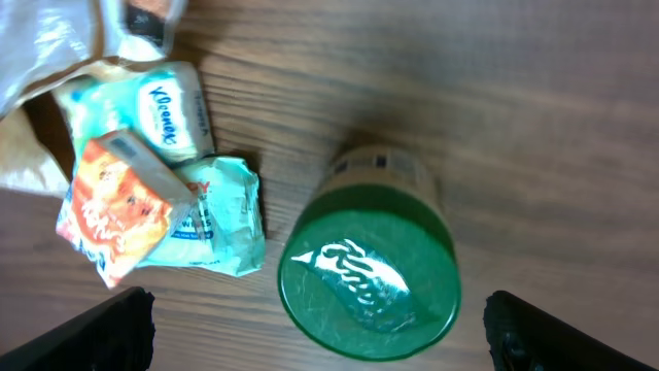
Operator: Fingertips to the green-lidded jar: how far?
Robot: Straight-line range from the fingertips to the green-lidded jar: 19 millimetres.
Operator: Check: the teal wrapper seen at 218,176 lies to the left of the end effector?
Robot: Yes
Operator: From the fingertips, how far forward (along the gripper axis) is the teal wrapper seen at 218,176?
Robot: The remaining forward travel before the fingers are even with the teal wrapper seen at 218,176 is 95 millimetres.
